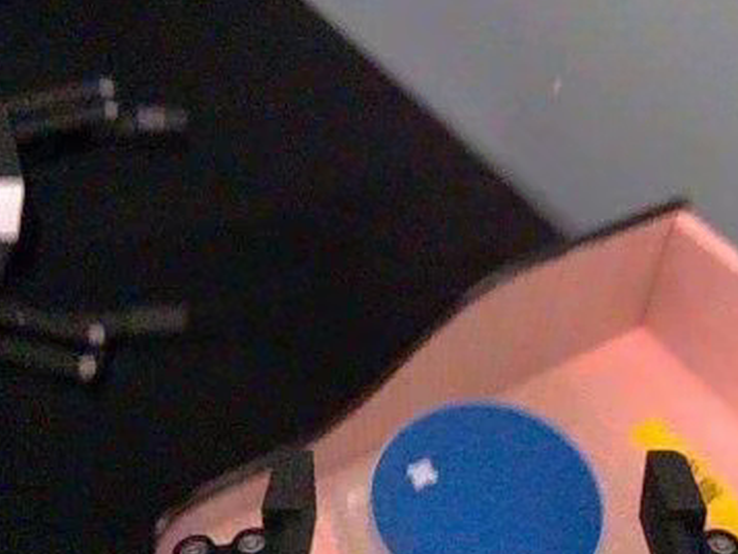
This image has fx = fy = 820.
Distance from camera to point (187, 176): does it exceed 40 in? No
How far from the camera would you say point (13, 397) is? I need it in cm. Roughly 38.5 cm
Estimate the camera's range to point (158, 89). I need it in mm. Roughly 581 mm
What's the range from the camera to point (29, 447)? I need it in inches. Roughly 14.4 in
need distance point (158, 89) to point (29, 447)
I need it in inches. Roughly 11.7 in
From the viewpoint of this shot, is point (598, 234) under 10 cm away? No
